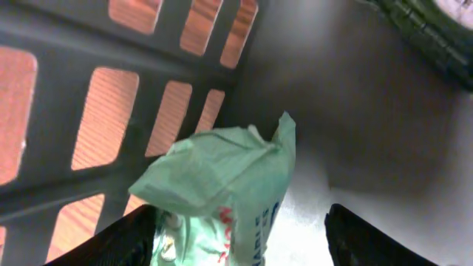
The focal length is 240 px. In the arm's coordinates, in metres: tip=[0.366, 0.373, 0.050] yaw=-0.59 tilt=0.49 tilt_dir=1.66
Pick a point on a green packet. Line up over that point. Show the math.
Green packet: at (222, 177)
Spot straight below the gripper: (235, 218)
Offset right in the image ~ 0.001 m
Offset up in the image ~ 0.021 m
Image right, in the arm's axes = (cos(yaw), sin(yaw)) = (cos(-0.59), sin(-0.59)) = (0.831, -0.556)
Image up, in the arm's axes = (-sin(yaw), cos(yaw)) = (0.556, 0.831)
Move = offset right * image right + offset up * image up = 0.001 * (0.831, -0.556) + 0.021 * (0.556, 0.831) = (0.013, 0.017) m
New position = tip + move = (0.366, 0.373) + (0.013, 0.017) = (0.379, 0.390) m
Length of the move = sqrt(0.013**2 + 0.017**2) = 0.021 m
Already lined up (within 0.02 m)? 0.021 >= 0.02, so no
